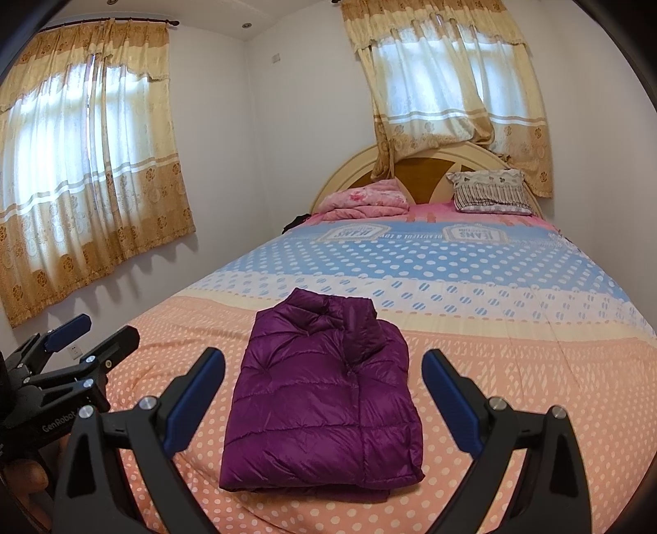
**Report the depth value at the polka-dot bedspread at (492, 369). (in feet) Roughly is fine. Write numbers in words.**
one foot

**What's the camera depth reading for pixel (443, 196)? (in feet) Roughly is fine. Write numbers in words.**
five feet

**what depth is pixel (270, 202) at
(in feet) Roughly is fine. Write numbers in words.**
eight feet

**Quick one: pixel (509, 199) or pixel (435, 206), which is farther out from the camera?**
pixel (435, 206)

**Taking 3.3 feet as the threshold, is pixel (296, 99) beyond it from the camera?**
yes

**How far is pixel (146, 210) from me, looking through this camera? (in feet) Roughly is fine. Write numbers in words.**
four feet

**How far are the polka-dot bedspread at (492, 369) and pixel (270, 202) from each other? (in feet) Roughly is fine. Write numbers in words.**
eight feet

